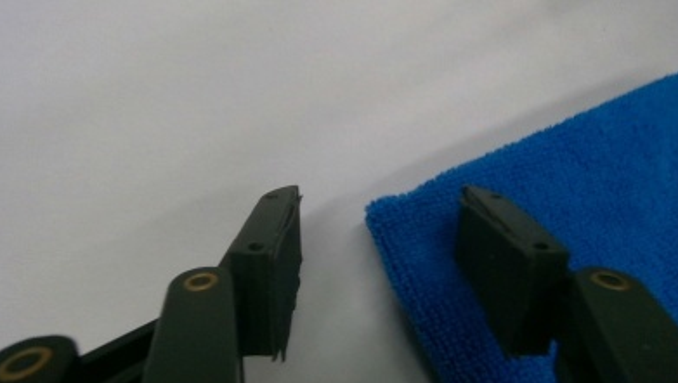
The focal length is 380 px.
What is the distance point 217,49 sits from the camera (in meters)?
0.153

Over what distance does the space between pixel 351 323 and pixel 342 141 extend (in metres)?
0.065

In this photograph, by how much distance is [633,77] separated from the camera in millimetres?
171

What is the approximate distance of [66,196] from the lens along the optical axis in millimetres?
125

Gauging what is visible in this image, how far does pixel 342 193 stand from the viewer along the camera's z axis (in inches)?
5.31

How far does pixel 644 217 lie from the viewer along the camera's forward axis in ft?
0.388

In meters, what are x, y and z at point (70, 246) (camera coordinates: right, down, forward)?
(-0.085, 0.018, 0.119)

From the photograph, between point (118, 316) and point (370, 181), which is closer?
point (118, 316)

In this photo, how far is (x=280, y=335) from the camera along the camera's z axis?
0.255ft

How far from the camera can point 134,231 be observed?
0.122 meters

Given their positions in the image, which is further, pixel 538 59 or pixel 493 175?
pixel 538 59

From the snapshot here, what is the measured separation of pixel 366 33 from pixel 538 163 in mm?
90

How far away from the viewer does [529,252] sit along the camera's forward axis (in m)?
0.070

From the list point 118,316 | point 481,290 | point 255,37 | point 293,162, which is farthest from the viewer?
point 255,37

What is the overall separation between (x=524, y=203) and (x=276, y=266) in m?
0.084

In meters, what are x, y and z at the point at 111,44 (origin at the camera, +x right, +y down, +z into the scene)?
(-0.090, -0.059, 0.149)

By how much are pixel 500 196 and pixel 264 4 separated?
0.434 ft

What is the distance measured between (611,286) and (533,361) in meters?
0.038

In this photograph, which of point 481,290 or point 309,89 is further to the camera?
point 309,89

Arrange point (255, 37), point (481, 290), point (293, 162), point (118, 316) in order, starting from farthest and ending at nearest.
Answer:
point (255, 37) > point (293, 162) > point (118, 316) > point (481, 290)

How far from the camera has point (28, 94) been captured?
137 mm

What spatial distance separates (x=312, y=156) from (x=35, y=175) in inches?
3.70

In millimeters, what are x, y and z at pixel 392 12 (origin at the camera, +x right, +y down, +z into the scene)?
(24, -81, 171)
